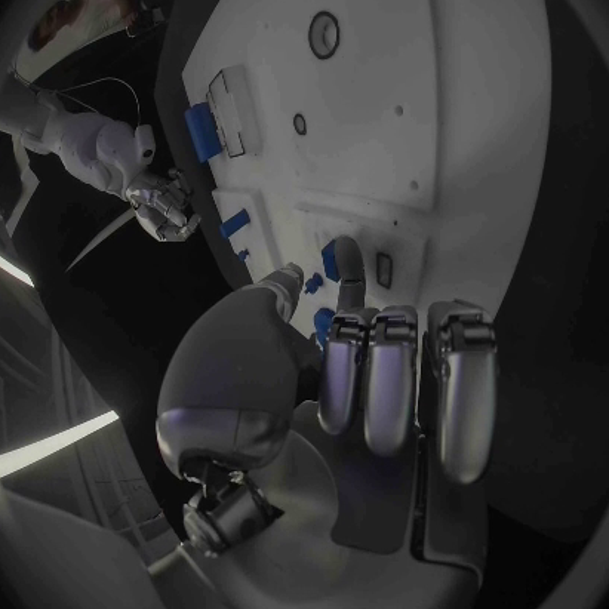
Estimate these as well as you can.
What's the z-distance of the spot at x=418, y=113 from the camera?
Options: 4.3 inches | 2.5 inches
2.5 inches
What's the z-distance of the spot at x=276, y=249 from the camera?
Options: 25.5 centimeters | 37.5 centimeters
25.5 centimeters
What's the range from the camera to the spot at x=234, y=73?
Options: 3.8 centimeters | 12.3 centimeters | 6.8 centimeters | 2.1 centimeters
12.3 centimeters
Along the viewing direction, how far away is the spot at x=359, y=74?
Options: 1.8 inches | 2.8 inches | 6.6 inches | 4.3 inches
2.8 inches
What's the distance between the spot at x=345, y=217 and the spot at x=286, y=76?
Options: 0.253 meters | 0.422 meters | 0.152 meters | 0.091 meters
0.091 meters
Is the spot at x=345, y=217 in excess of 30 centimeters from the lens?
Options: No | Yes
No
